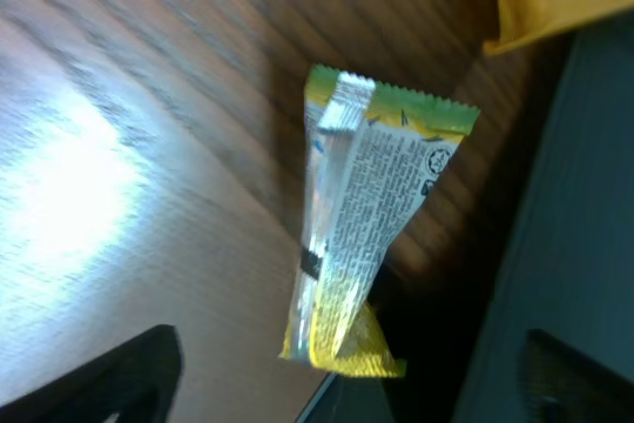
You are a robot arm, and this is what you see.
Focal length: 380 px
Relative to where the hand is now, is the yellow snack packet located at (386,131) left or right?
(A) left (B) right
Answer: B
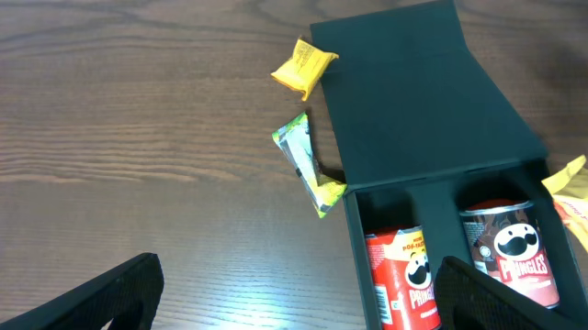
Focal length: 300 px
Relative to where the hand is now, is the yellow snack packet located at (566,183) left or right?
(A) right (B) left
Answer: A
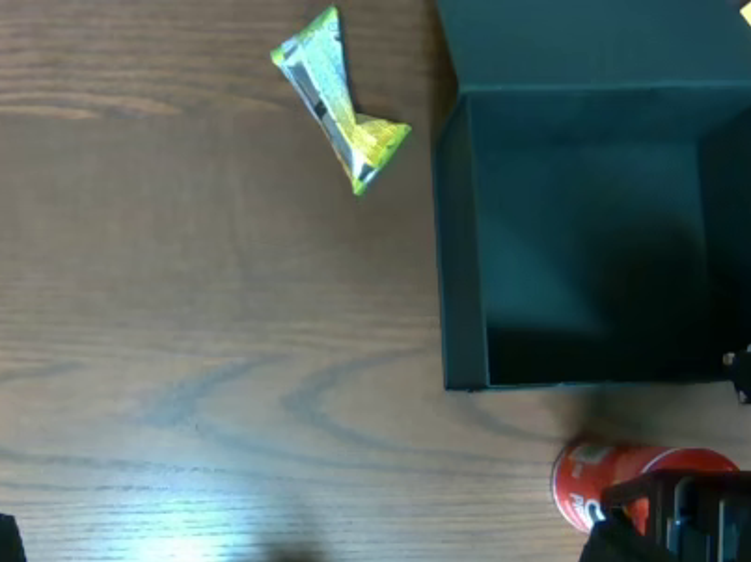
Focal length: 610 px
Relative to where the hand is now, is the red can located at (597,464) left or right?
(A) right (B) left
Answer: A
